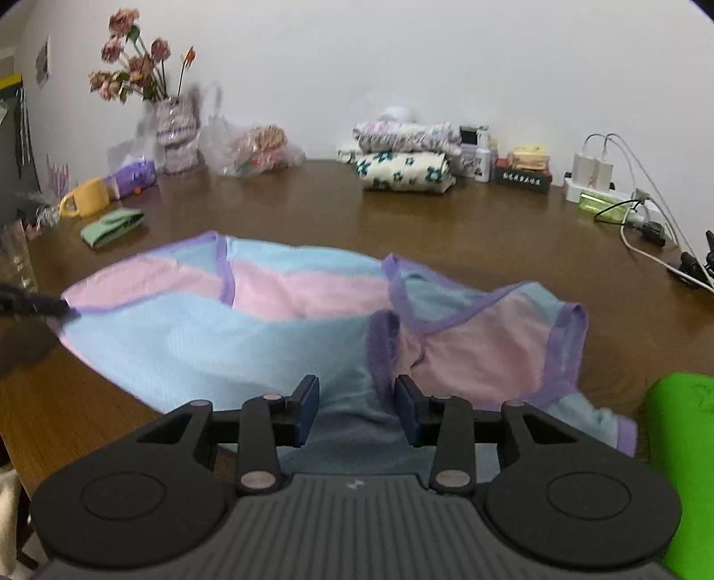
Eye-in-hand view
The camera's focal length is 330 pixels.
Say which is more distant from the camera: the spot at (146, 414) or the spot at (242, 211). the spot at (242, 211)
Between the spot at (213, 147) and the spot at (146, 414), how far is it? Give it in m. 0.685 meters
How far from the camera would you say the spot at (511, 246) is? Give it in m. 0.330 meters
I'm checking: the spot at (486, 397) further than 0.07 meters from the camera? yes
